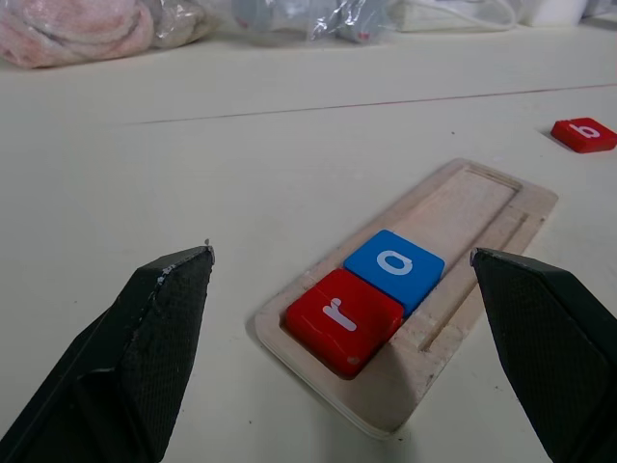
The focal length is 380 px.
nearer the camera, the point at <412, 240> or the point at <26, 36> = the point at <412, 240>
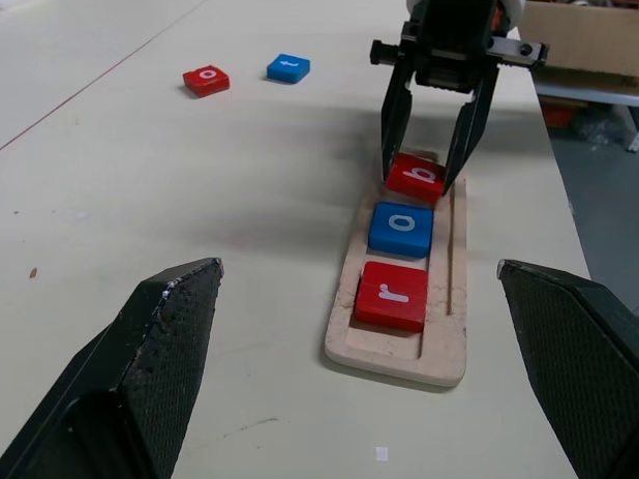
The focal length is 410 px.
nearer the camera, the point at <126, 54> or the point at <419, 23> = the point at <419, 23>
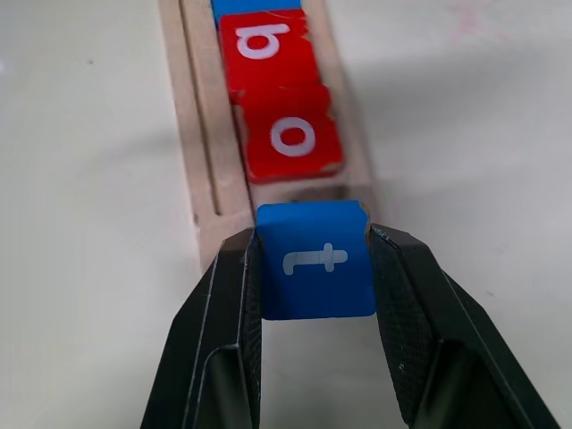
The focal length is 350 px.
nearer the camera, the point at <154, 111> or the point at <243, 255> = the point at <243, 255>
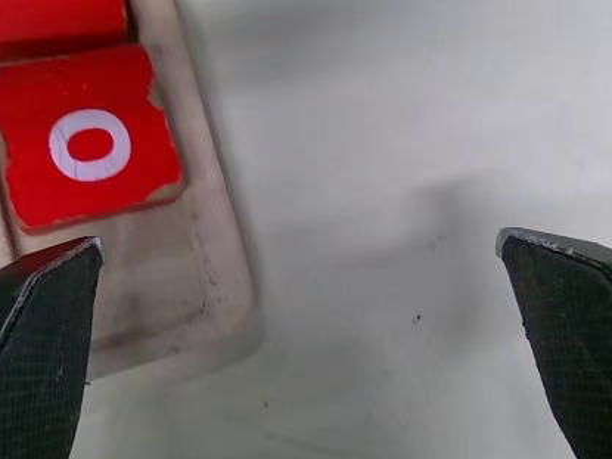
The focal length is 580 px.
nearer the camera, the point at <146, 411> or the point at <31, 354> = the point at <31, 354>
